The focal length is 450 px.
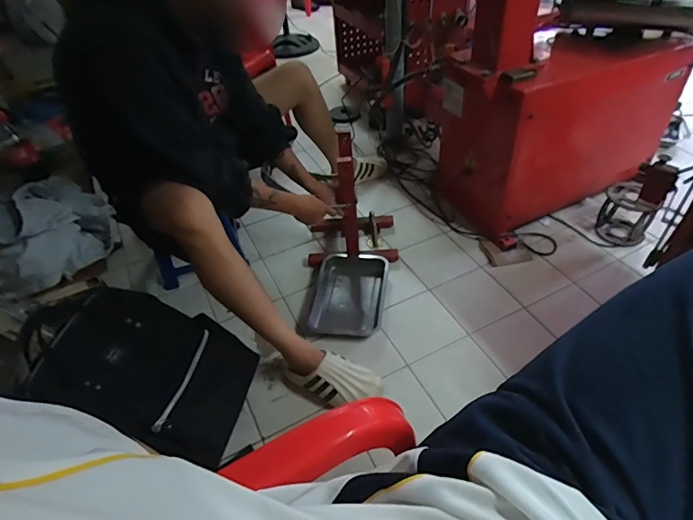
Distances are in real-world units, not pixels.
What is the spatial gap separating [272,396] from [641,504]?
866 millimetres

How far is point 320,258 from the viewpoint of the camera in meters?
1.413

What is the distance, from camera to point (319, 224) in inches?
60.05

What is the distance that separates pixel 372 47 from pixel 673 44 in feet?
4.486

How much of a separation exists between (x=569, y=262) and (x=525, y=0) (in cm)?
75.1

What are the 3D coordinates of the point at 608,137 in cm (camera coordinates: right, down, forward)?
(85.5, -40.0, 140.4)

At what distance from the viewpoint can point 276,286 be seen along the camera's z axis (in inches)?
54.26

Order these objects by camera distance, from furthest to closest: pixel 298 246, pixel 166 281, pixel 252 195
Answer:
pixel 298 246, pixel 166 281, pixel 252 195

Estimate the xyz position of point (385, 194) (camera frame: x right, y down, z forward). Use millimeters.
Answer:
(148, -241, 1656)

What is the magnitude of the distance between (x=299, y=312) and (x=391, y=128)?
0.989 metres

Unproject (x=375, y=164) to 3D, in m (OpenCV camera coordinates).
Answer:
(0.113, -0.365, 1.709)

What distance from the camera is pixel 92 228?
2.938 feet

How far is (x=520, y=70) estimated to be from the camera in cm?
113.9

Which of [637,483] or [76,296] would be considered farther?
[76,296]

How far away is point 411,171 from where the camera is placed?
68.74 inches

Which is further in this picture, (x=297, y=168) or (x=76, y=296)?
(x=297, y=168)

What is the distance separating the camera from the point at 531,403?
42.8 centimetres

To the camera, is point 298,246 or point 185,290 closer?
point 185,290

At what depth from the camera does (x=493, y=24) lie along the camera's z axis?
1.100 metres

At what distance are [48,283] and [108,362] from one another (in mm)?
189

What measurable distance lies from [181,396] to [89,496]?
713 millimetres

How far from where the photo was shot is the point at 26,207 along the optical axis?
0.821 meters

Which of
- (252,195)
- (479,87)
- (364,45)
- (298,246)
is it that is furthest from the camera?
(364,45)
